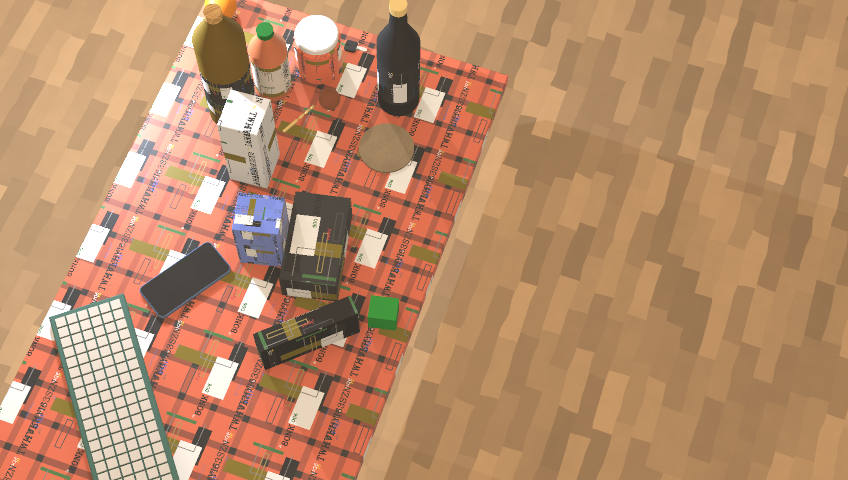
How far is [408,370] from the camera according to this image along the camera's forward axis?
311.5cm

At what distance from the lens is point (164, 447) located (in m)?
2.225

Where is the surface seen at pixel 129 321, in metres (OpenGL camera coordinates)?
(-0.497, -0.138, -2.316)

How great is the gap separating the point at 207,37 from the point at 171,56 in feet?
4.067

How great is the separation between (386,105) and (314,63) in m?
0.150

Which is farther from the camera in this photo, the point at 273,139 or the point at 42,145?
the point at 42,145

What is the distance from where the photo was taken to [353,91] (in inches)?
99.56

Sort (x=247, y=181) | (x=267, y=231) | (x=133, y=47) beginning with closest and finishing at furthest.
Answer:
(x=267, y=231)
(x=247, y=181)
(x=133, y=47)

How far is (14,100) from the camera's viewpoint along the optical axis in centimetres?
339.7

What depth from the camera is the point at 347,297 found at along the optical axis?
7.420 ft

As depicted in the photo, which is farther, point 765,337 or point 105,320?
point 765,337

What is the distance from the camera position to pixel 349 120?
8.212 ft

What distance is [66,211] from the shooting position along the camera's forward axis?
3.271 metres

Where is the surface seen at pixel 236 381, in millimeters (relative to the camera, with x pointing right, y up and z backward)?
(-313, -236, -2289)

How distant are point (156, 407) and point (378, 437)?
0.879m

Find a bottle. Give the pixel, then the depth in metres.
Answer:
(398,63), 2.346 metres

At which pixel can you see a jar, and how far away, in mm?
[318,49], 2434 mm

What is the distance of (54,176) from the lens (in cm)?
331.0

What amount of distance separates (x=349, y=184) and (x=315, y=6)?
1.200 m
